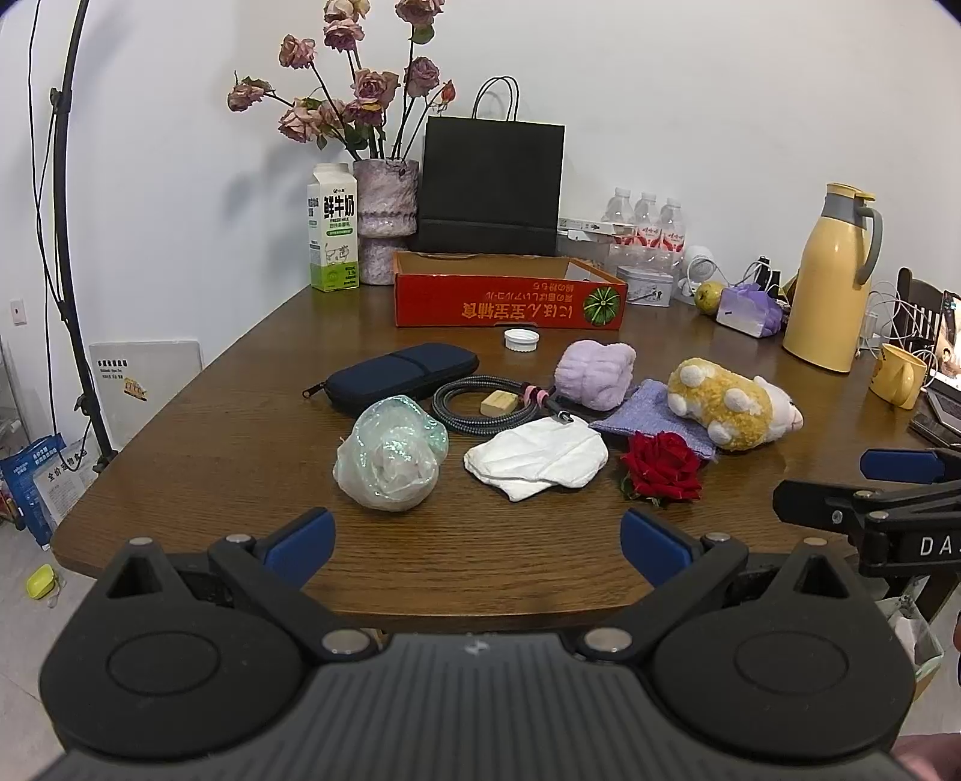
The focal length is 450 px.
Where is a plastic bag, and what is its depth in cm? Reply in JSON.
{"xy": [395, 449], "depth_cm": 23.2}
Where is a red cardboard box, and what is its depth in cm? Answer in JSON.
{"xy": [472, 288], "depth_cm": 56.5}
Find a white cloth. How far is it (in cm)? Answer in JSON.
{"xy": [542, 454], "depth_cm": 30.4}
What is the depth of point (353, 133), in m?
0.68
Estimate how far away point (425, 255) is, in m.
0.75
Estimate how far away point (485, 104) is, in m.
0.76
